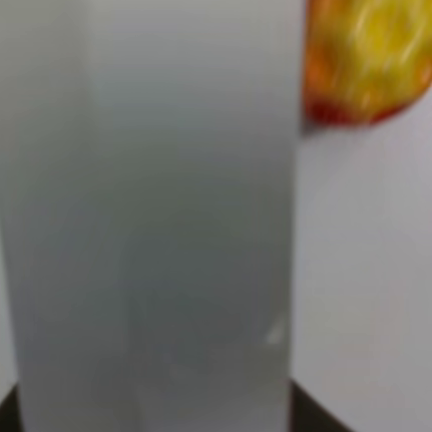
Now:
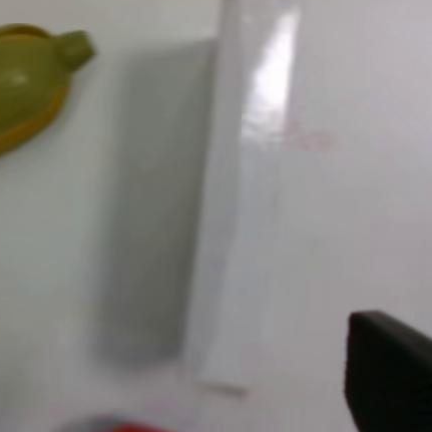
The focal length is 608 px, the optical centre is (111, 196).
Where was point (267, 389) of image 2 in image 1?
out of view
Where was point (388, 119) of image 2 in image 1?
out of view
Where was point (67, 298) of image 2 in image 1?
out of view
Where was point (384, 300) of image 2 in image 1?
out of view
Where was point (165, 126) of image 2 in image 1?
out of view
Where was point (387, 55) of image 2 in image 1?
out of view
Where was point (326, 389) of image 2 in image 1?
out of view
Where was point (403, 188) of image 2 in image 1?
out of view
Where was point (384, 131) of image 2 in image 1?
out of view
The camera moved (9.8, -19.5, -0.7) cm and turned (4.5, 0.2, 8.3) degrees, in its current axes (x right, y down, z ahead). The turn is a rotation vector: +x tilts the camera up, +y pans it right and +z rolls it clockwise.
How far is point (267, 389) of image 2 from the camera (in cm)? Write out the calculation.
Same point in image 1: out of view, so can't triangulate
Depth by eye: about 28.9 cm
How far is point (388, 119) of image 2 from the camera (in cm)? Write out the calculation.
Same point in image 1: out of view, so can't triangulate
Depth by eye: about 28.3 cm
